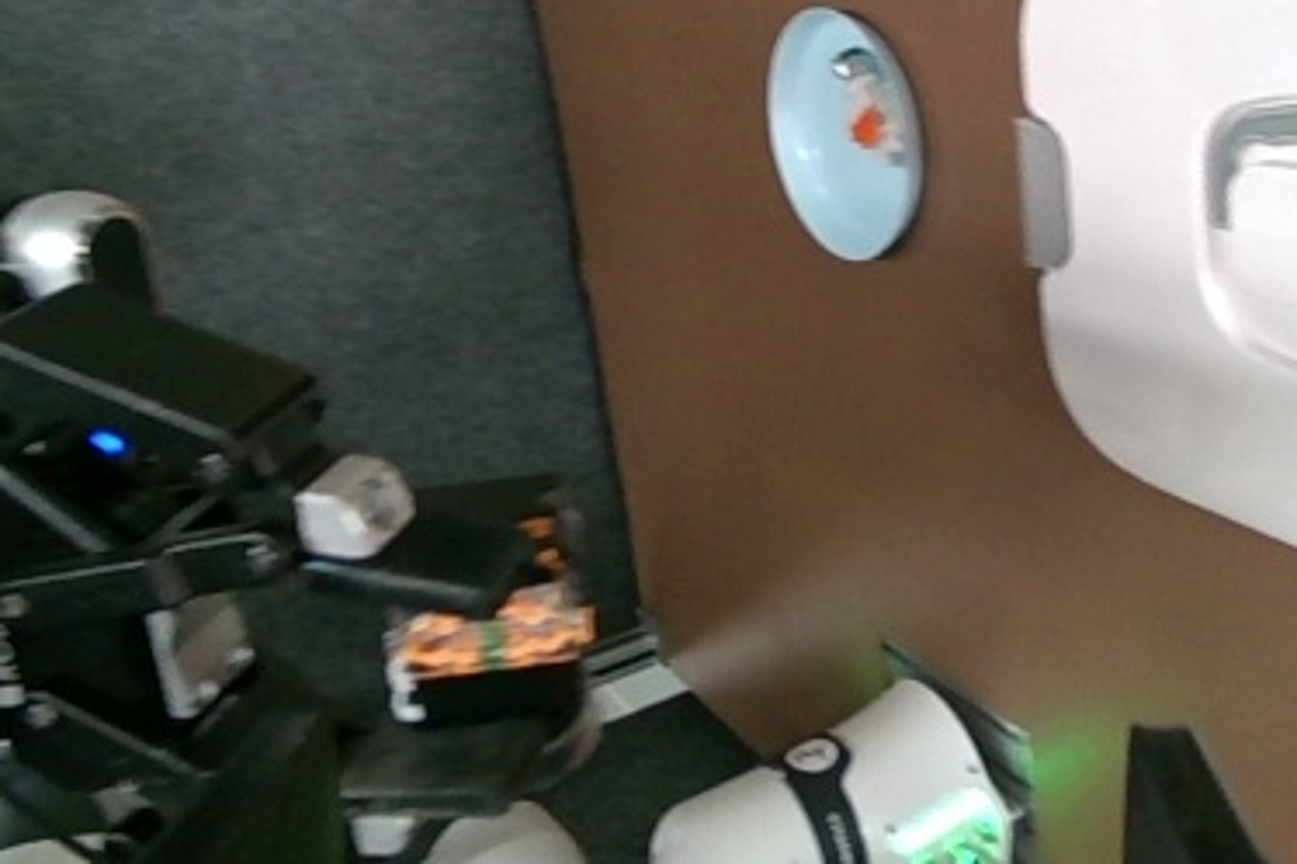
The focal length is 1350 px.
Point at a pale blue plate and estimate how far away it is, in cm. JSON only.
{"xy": [844, 112], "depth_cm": 96.8}
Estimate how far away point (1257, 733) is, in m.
0.75
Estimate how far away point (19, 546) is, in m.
0.29
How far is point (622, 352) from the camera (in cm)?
153.4
